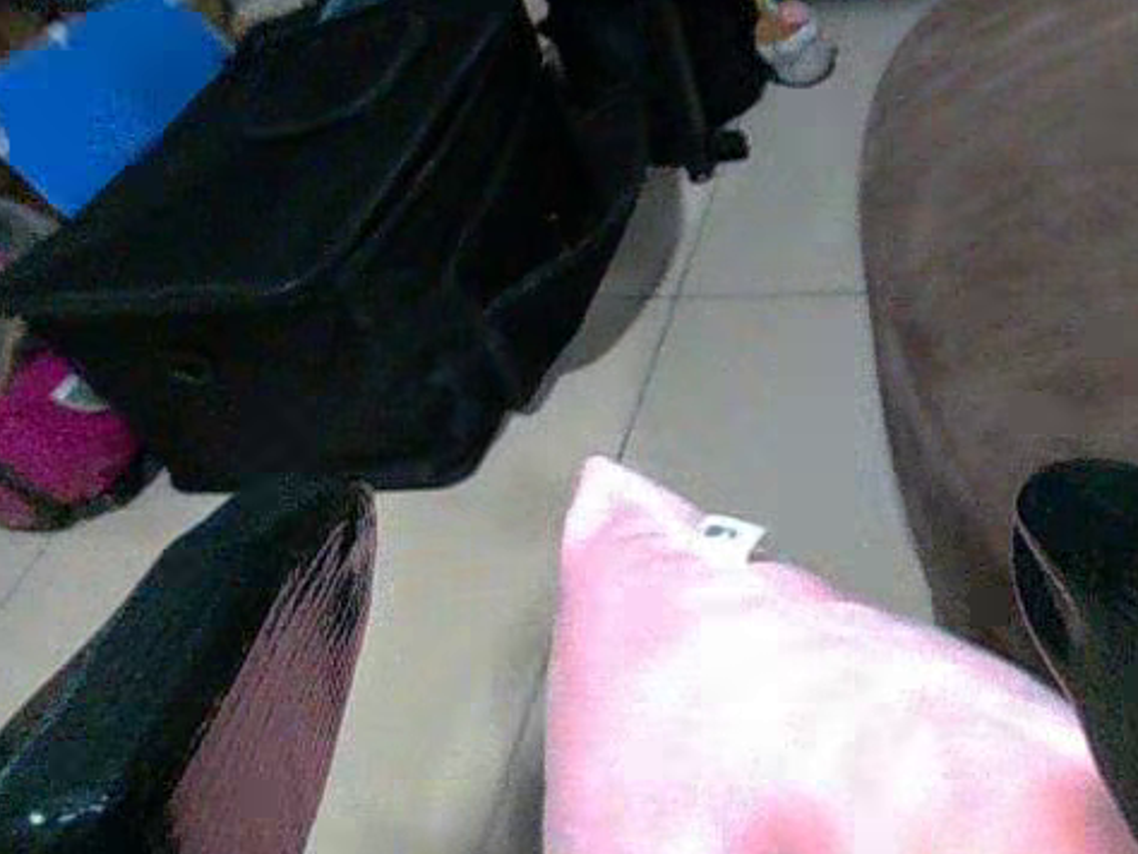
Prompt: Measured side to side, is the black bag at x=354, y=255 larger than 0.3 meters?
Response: Yes

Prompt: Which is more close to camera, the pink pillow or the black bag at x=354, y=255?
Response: pink pillow

